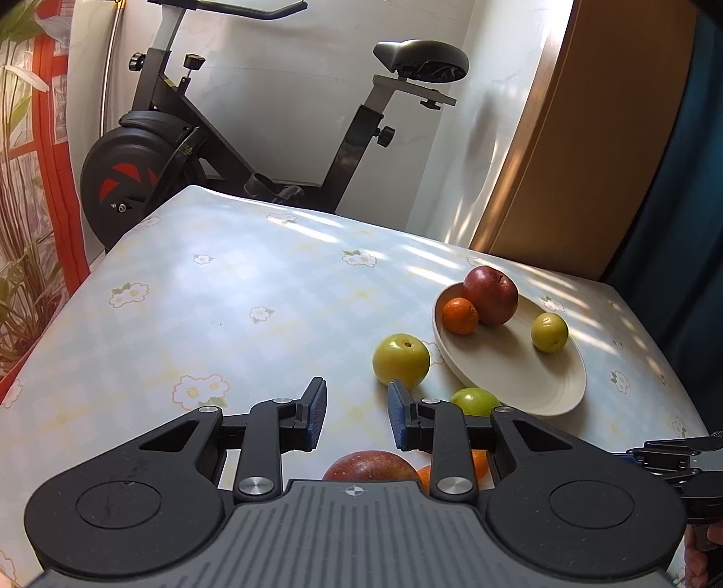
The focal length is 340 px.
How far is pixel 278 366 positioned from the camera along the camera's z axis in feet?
0.904

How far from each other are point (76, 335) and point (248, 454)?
289 mm

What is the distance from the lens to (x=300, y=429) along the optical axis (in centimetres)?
10.0

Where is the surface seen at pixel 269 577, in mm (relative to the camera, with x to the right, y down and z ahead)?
(-13, 41, 37)

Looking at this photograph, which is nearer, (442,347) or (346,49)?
(442,347)

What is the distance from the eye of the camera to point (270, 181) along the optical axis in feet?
2.265

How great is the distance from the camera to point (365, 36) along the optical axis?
0.779m

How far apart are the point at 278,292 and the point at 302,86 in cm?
86.8

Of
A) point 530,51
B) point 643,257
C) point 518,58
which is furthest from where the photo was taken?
point 643,257

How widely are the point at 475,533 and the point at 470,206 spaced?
0.729 metres

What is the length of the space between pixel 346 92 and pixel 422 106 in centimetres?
24.6

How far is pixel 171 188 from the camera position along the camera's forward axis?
77.0 centimetres

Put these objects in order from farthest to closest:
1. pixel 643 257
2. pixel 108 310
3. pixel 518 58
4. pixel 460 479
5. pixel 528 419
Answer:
pixel 643 257 > pixel 518 58 > pixel 108 310 > pixel 528 419 > pixel 460 479

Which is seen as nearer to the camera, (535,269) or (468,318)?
(468,318)

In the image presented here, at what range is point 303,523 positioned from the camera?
0.049m

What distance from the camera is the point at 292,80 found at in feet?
2.868

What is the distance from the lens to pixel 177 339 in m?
0.269

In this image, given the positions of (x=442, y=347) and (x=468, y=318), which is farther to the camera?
(x=468, y=318)

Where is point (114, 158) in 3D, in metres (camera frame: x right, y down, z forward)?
(-0.682, -0.415, 0.702)

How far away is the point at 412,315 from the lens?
0.367 m

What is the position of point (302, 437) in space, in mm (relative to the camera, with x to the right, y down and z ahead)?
(-17, 42, 100)

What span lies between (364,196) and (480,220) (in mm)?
581
